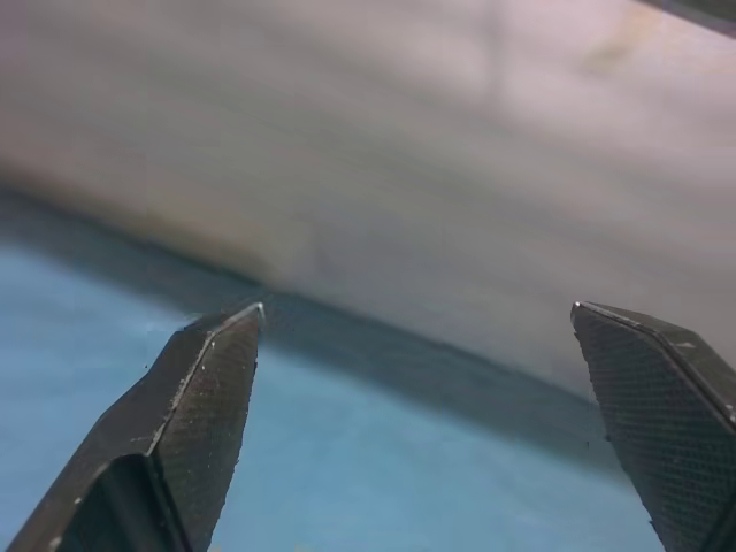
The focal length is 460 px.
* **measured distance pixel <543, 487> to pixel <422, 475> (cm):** 10.6
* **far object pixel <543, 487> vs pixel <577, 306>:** pixel <543, 487>
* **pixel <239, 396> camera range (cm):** 9.0
